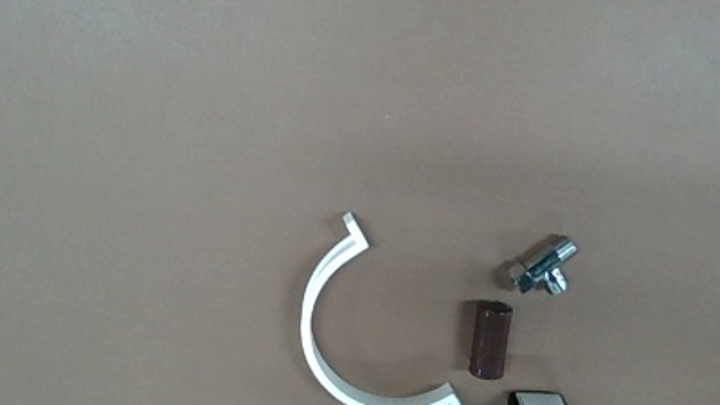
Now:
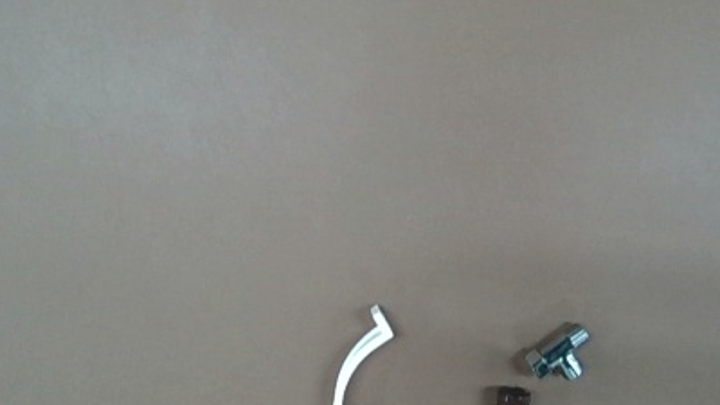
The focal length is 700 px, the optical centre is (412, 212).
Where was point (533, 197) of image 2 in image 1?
[525, 96]
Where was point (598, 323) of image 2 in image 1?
[586, 235]
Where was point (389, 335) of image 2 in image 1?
[363, 246]
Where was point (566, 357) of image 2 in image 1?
[551, 271]
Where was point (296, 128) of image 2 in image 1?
[259, 8]
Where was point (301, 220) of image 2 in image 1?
[265, 115]
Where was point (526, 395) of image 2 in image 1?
[508, 310]
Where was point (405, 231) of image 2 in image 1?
[383, 130]
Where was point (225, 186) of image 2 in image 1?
[177, 74]
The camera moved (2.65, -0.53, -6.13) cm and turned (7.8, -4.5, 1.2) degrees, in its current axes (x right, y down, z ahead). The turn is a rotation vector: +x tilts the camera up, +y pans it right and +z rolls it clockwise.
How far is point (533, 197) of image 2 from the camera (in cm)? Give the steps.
Match in image 1: (525, 96)
Lens distortion: small
With the camera's turn undone = (525, 96) rotated by (-7.8, 4.5, -1.2) degrees = (579, 188)
Shift in x = 579 − 533 = 46 px
Pixels from centre = 579 − 412 = 167 px
Depth = (focal length × move right − pixels from centre × move ahead) ÷ shift = (700 × 2.65 − 167 × (-6.13)) ÷ 46 = (1855 − (-1023.71)) ÷ 46 = 2878.71 ÷ 46 = 62.6 cm
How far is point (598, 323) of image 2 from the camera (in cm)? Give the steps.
Match in image 1: (586, 235)
Lens distortion: small
With the camera's turn undone = (586, 235) rotated by (-7.8, 4.5, -1.2) degrees = (650, 329)
Shift in x = 650 − 598 = 52 px
Pixels from centre = 650 − 412 = 238 px
Depth = (focal length × move right − pixels from centre × move ahead) ÷ shift = (700 × 2.65 − 238 × (-6.13)) ÷ 52 = (1855 − (-1458.94)) ÷ 52 = 3313.94 ÷ 52 = 63.7 cm
